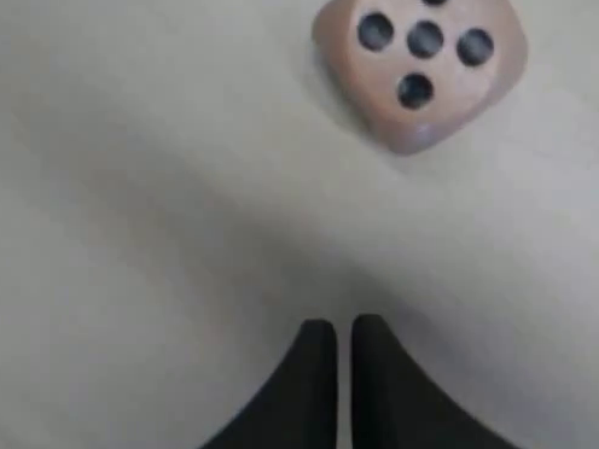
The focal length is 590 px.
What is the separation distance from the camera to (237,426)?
77 millimetres

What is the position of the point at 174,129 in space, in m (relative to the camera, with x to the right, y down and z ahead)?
(-0.027, -0.020, 0.128)

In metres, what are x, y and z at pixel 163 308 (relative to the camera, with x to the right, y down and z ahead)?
(-0.031, 0.019, 0.136)

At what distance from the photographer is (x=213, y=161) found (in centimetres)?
12.9

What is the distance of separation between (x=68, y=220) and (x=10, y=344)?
33mm

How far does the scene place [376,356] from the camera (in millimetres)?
96

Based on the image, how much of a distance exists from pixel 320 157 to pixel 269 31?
0.028m

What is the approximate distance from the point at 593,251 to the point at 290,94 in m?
0.073

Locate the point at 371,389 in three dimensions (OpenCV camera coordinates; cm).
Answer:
(1.1, 2.4, 8.7)

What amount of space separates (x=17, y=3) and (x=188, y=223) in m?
0.057

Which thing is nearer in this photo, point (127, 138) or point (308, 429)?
point (308, 429)

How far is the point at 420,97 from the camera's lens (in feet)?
0.326

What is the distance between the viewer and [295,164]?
0.420ft

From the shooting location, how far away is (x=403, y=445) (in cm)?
7.0

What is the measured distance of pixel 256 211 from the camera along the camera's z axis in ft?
0.428

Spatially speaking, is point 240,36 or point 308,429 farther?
point 240,36

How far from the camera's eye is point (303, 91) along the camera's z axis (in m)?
0.125

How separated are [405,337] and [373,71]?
63mm

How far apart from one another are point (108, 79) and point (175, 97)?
1.4 cm

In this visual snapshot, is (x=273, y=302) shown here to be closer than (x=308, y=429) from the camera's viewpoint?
No

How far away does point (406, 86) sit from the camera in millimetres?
99
